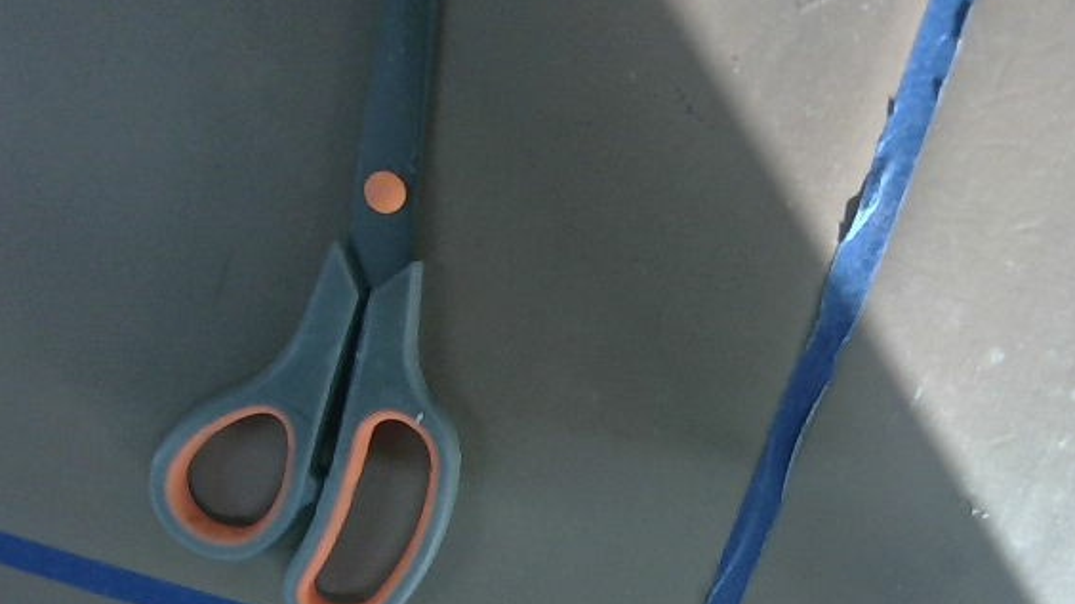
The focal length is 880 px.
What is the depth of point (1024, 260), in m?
0.203
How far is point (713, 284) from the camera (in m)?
0.209
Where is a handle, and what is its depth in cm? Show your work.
Pixel: (389, 393)
Opposite edges: (337, 439), (457, 475)
Size in pixels = √((457 − 337)² + (475 − 439)²) = 125 px
Actual size ≈ 3.0 cm
Distance = focal length × actual size ÷ size in pixels = 880 × 3.0 ÷ 125 = 21.1 cm
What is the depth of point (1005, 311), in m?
0.205
